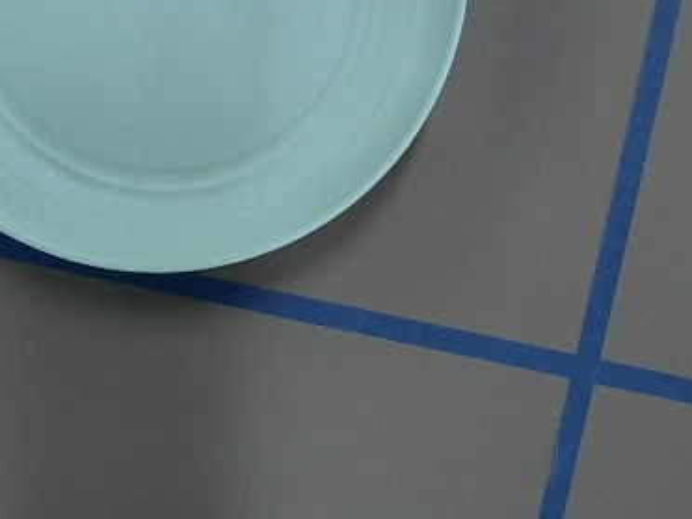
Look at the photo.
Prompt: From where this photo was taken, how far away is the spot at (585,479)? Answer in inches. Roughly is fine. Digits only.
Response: 14

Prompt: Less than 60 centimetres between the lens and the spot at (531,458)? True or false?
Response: True

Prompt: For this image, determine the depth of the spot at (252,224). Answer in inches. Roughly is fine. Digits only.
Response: 13

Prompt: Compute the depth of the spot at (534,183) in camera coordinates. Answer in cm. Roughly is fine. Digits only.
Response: 35

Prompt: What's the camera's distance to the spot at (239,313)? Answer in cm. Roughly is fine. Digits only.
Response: 35

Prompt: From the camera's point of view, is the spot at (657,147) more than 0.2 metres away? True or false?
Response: True

